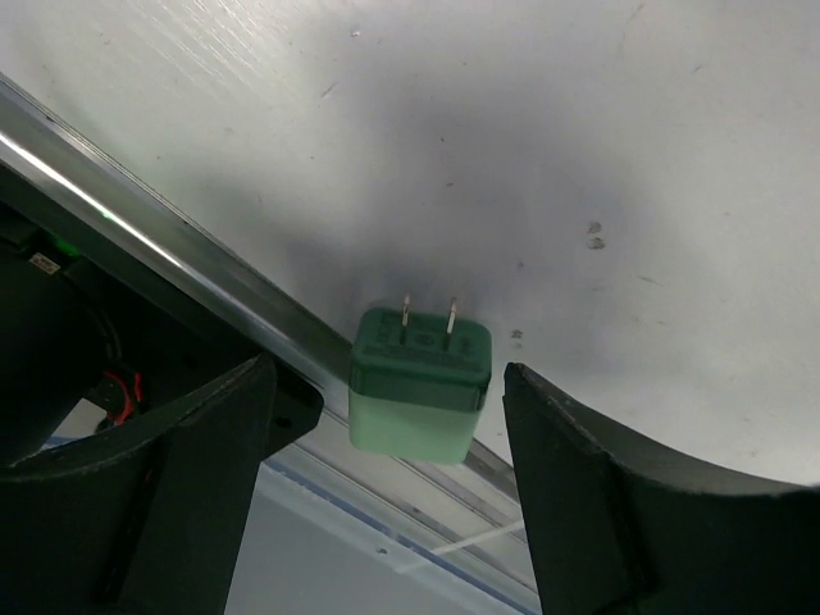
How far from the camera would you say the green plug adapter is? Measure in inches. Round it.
Roughly 6 inches.
